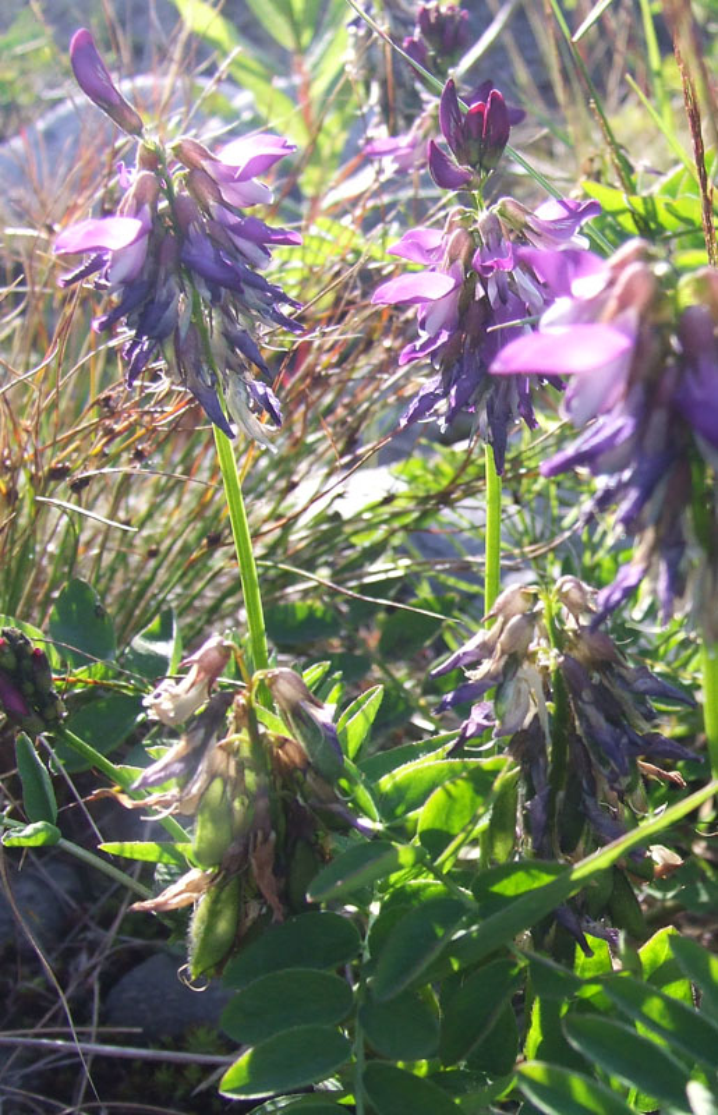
[request] Along the viewing direction, how far away is the curved stem @ (244, 552) (cm)? Number only.
[reply] 28.6
[request] Tell me how far into the scene the gray rock @ (162, 1000) sits, measured from the camera. Answer in cm. Number only.
[reply] 35.5
[request] distance from the green seed pod @ (215, 926) to the spot at (308, 533) (cm)? Number only.
[reply] 17.9
[request] How far into the scene is the green seed pod @ (215, 926), counting from the camera (cm)? Number only.
[reply] 26.8
[request] The spot at (308, 533) vs the flower petal @ (562, 351): is the first one nearer the camera? (yes/no)
[reply] No
[request] Guess how far the spot at (681, 594) is from the lens. Answer in cm. Number only.
[reply] 22.9
[request] Depth to the spot at (661, 331), please. Answer in cm. Number only.
[reply] 21.9
[request] What distance is the spot at (700, 361) from the camera at (cm)? Number only.
[reply] 21.6
